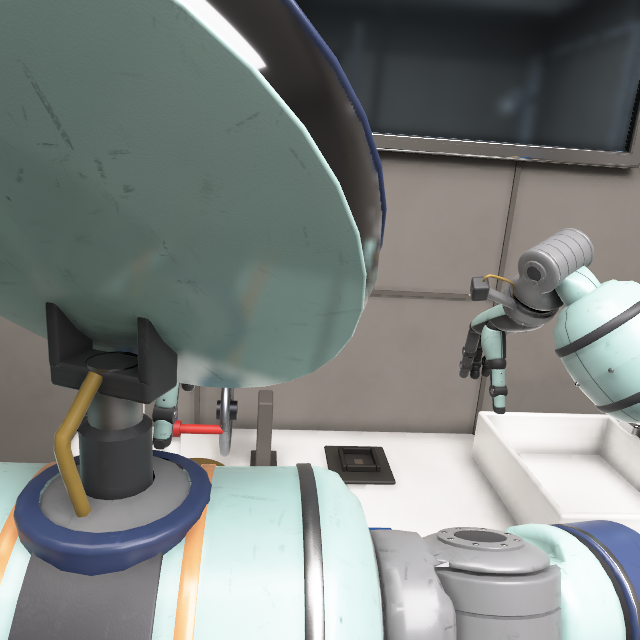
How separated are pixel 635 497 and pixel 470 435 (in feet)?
1.081

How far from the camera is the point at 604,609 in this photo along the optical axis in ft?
1.169

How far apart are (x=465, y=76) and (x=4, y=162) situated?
97.3 centimetres

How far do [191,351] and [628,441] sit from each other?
1045 millimetres

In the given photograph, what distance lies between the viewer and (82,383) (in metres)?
0.281

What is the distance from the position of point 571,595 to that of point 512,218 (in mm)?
869

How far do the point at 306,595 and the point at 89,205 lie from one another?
20.4 cm

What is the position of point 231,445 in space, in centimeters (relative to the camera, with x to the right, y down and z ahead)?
(-17.6, 24.9, 112.5)

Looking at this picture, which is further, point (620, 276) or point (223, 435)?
point (620, 276)

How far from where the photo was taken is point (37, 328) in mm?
335

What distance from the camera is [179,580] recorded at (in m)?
0.277

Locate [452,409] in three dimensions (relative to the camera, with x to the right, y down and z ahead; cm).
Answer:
(28.6, 19.3, 122.4)

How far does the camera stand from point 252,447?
112.4 cm

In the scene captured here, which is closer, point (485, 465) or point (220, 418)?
point (220, 418)

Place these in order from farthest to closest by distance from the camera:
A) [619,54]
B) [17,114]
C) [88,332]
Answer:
[619,54], [88,332], [17,114]

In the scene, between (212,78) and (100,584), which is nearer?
(212,78)

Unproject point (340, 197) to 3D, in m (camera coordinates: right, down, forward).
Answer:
(0.007, -0.041, 0.189)

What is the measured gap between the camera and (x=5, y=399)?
113.2cm

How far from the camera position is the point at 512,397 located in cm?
122.8

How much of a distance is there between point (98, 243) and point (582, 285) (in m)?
0.518

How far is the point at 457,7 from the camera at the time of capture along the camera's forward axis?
3.221ft

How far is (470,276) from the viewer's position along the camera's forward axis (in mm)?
1141

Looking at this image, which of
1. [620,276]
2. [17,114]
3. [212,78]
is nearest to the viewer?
[212,78]
